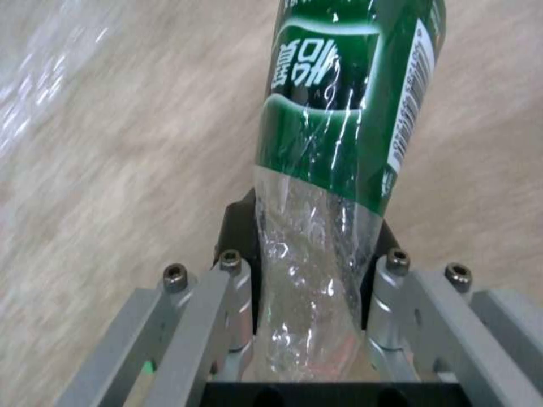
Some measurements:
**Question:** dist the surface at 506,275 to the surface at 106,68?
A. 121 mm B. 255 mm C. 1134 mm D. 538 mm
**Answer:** B. 255 mm

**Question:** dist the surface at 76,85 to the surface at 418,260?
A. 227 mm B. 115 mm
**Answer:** A. 227 mm

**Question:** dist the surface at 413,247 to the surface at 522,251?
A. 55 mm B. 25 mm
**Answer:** A. 55 mm

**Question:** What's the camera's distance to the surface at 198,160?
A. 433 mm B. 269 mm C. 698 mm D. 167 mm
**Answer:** D. 167 mm

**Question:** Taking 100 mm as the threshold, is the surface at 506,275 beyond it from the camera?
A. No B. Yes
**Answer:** B. Yes

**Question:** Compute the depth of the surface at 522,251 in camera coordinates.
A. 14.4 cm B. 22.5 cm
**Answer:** A. 14.4 cm

